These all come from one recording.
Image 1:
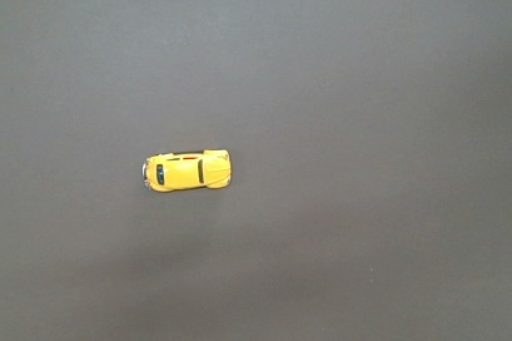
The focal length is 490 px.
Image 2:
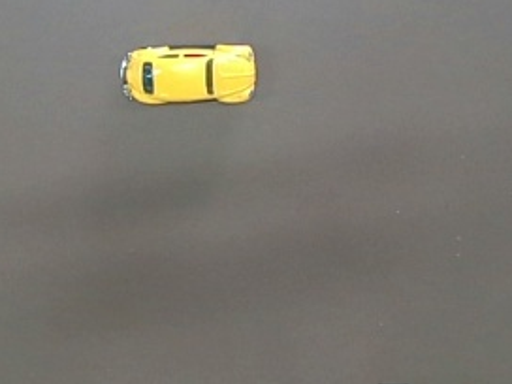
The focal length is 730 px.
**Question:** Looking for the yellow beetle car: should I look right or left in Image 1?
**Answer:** left

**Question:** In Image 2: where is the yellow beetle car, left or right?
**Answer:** left

